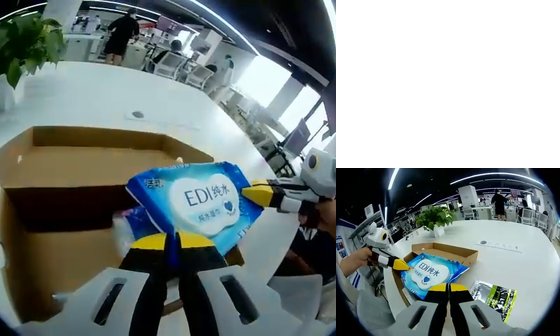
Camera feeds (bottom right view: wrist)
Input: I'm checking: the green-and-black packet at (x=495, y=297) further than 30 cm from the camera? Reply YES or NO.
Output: NO.
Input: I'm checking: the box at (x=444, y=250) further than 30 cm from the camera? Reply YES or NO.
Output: YES.
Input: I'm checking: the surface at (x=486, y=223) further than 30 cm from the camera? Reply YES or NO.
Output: YES.
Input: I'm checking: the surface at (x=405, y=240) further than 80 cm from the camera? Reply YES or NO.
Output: YES.
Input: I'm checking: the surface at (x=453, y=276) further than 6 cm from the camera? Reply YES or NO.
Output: YES.
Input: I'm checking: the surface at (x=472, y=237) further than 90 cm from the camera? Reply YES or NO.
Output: NO.
